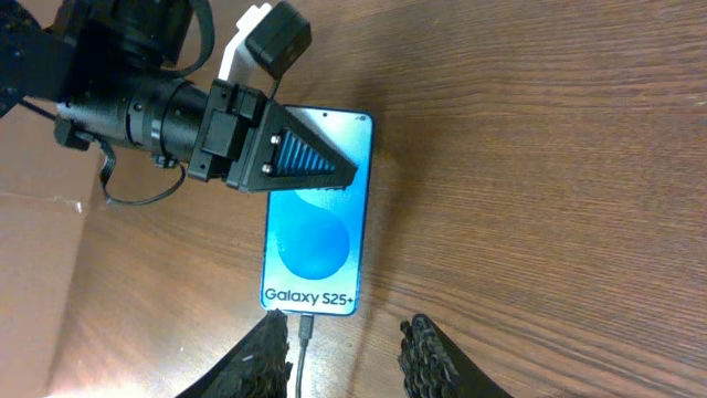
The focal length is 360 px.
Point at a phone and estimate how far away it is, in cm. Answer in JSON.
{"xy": [310, 282], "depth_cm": 27.7}
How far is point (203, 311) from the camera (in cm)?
43.3
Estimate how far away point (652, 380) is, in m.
0.183
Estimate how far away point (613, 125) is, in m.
0.211
